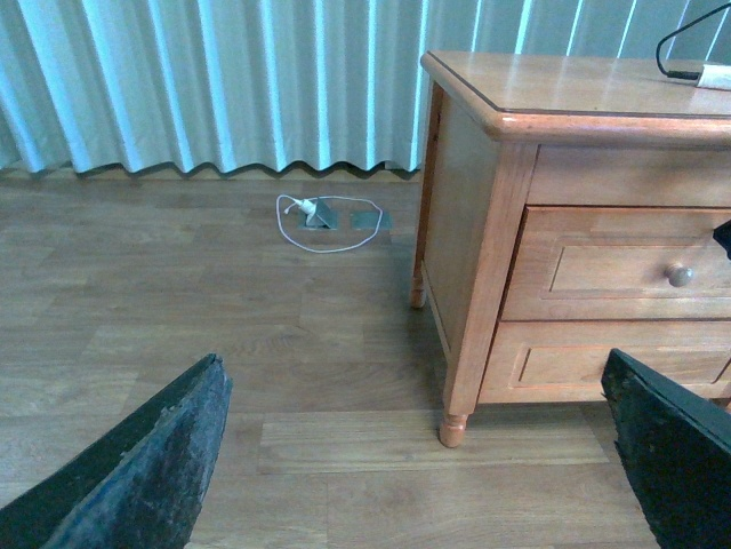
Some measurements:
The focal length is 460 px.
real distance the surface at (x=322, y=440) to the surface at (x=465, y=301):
334 mm.
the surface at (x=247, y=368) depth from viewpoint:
831 mm.
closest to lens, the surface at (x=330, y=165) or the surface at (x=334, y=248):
The surface at (x=334, y=248).
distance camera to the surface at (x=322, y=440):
706 mm.
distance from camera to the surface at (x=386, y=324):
948 mm.
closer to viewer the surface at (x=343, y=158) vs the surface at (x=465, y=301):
The surface at (x=465, y=301).
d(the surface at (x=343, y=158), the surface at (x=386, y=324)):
775 mm.
